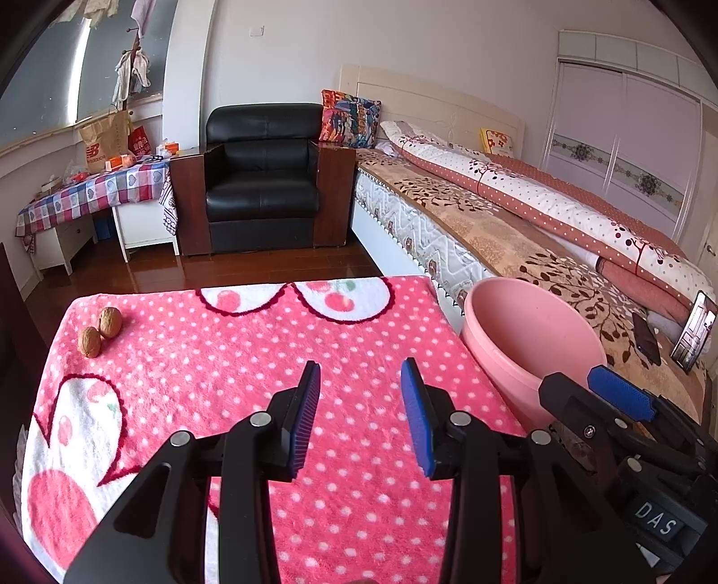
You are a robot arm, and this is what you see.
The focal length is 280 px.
How far from the camera would you say the bed seen at (516, 234) is?
(a) 0.611 meters
(b) 0.388 meters
Answer: (a)
Guess how far the black armchair seen at (263, 180) is from the lens.
(a) 0.601 meters
(b) 2.578 meters
(c) 1.244 meters
Answer: (c)
quick check: the pink polka-dot cloth seen at (251, 360) or the spot at pixel (546, 195) closer to cam?
(a) the spot at pixel (546, 195)
(b) the pink polka-dot cloth seen at (251, 360)
Answer: (b)
What's the camera's distance to the spot at pixel (451, 80)?
(a) 0.736 meters
(b) 0.347 meters
(c) 1.558 meters
Answer: (c)
